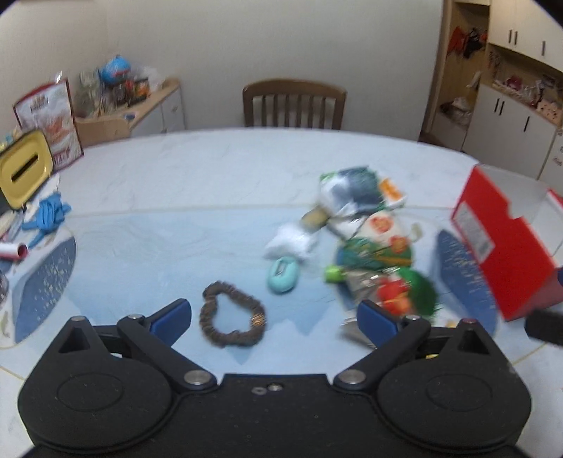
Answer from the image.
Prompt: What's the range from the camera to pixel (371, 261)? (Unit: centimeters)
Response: 26.0 centimeters

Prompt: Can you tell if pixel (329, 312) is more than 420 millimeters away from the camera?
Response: No

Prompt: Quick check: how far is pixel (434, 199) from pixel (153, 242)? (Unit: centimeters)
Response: 46.6 centimeters

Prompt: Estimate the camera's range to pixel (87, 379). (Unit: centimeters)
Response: 4.6 centimeters

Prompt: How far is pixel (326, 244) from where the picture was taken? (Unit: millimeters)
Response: 326 millimeters

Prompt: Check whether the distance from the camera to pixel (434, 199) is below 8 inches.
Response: No

